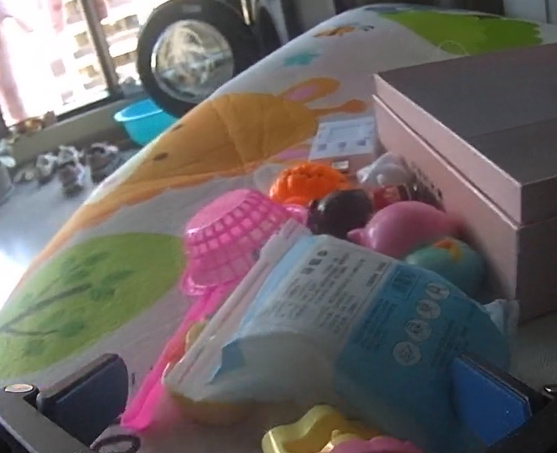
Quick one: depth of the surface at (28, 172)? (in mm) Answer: That's 2348 mm.
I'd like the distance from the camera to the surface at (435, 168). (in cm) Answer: About 24.8 cm.
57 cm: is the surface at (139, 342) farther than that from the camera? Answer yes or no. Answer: no
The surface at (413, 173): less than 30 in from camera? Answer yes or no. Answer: yes
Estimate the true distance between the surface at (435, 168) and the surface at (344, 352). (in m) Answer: Approximately 0.132 m.
